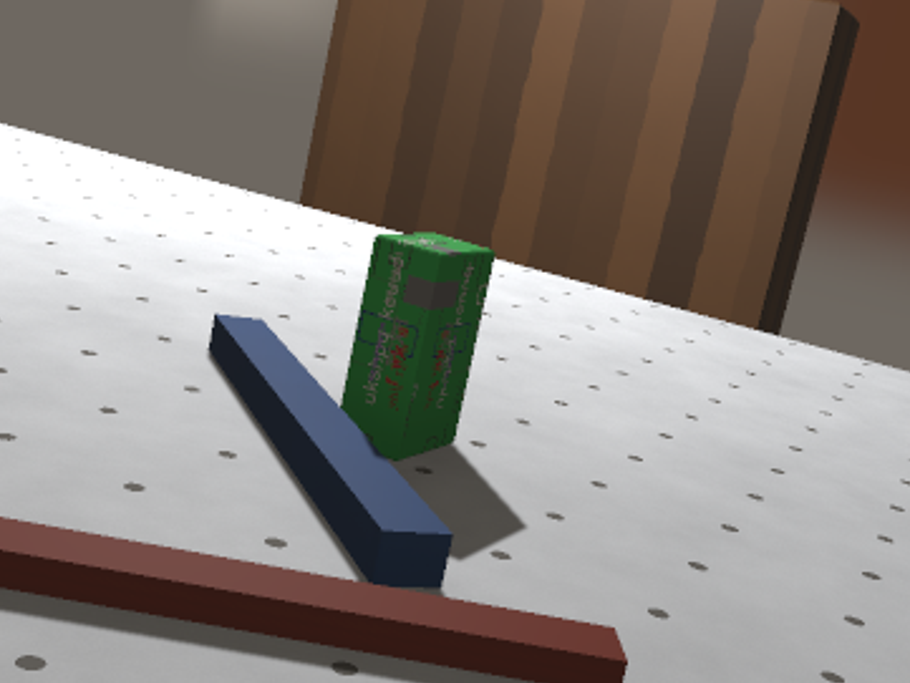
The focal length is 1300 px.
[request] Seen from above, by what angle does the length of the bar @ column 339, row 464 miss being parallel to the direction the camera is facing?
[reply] 25 deg
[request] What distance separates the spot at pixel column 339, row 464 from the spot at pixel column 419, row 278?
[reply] 8.1 cm
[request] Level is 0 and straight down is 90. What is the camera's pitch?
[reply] 12 deg
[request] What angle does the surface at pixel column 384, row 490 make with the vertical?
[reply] 90 deg
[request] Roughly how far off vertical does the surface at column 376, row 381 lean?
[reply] 0 deg
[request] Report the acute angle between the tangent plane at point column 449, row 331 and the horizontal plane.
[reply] 90 deg
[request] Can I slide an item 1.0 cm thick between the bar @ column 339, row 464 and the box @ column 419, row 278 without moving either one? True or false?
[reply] False
